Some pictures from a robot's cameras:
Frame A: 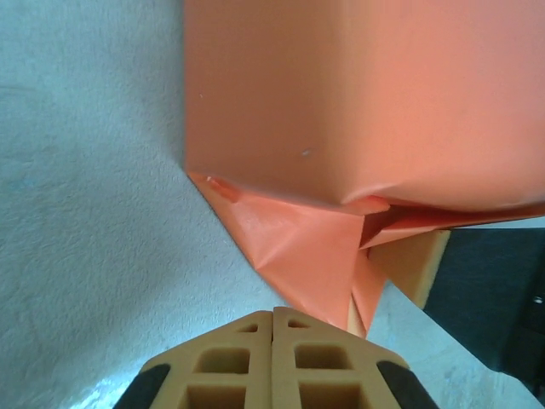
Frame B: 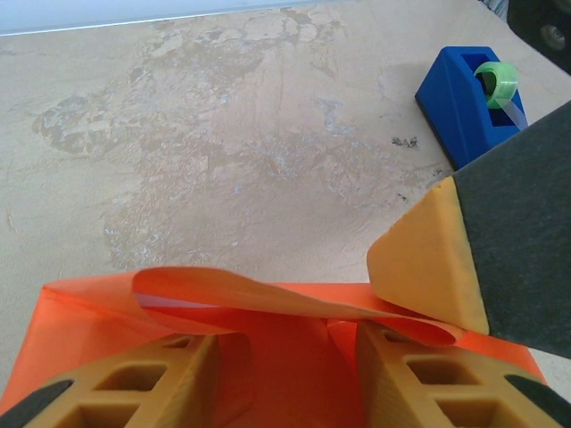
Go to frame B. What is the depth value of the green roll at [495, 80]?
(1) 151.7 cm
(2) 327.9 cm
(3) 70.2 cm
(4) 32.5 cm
(4) 32.5 cm
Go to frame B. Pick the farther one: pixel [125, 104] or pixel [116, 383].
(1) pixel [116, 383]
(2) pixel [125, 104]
(2) pixel [125, 104]
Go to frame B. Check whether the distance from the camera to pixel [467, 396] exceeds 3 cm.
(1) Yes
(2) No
(1) Yes
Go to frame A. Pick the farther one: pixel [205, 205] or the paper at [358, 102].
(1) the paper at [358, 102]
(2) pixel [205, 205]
(2) pixel [205, 205]
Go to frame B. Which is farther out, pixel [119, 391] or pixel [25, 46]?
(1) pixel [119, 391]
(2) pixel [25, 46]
(2) pixel [25, 46]
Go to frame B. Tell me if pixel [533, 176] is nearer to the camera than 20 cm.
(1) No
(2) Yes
(2) Yes
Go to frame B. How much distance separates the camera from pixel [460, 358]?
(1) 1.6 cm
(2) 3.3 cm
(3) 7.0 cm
(3) 7.0 cm
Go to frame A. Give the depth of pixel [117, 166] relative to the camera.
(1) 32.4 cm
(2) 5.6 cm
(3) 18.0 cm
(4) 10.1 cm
(4) 10.1 cm
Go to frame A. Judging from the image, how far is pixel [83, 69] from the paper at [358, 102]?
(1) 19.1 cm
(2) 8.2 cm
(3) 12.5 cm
(2) 8.2 cm
